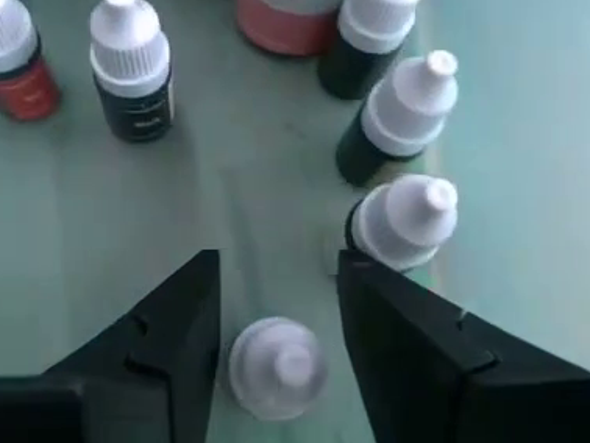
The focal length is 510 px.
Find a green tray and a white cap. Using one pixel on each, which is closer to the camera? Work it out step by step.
Green tray: at (540, 86), depth ≈ 16.7 cm
White cap: at (278, 359), depth ≈ 9.4 cm
Depths: 9.4 < 16.7
Closer: white cap
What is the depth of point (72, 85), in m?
0.15
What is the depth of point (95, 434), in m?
0.04
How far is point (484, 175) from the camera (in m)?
0.15
